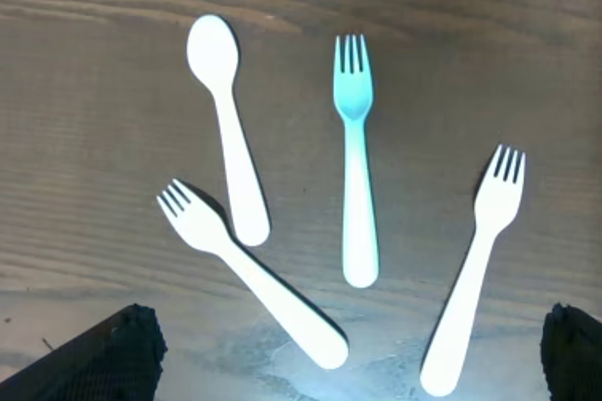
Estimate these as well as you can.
**Question:** If this photo were flipped top-to-bottom, on which side of centre would the white fork located at (x=499, y=195) be: left or right?
(A) right (B) left
**Answer:** A

**Question:** If you reflected this image in a mirror held along its bottom edge, would the reflection show the white fork located at (x=499, y=195) to the left or right of the mint green fork located at (x=353, y=83)?
(A) left (B) right
**Answer:** B

**Question:** With y measured upward from the image's bottom edge, which of the mint green fork located at (x=353, y=83) or the white fork located at (x=499, y=195) comes first when sorting by y descending?
(A) the mint green fork (B) the white fork
**Answer:** A

